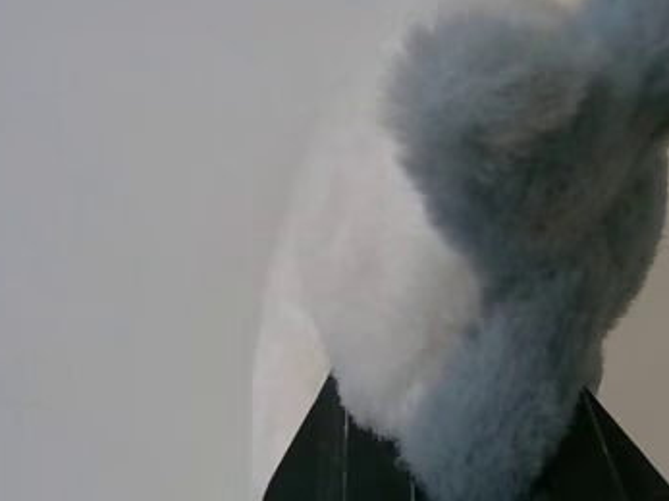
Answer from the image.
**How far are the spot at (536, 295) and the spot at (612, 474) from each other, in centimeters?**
1.7 centimeters

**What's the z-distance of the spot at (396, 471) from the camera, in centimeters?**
6.5 centimeters

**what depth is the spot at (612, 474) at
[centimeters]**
6.4 centimeters

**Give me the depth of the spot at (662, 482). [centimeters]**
6.4 centimeters

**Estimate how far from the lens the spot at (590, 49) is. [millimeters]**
62 millimeters

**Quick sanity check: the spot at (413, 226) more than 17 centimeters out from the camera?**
Nope

